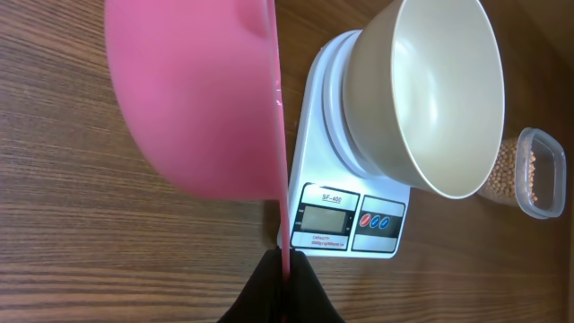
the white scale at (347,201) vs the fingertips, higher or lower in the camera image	higher
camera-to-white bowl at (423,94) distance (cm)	29.4
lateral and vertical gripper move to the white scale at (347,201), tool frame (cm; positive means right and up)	+5.5, -7.7
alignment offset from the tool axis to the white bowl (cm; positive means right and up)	+13.9, +0.5
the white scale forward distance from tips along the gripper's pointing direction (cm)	15.3
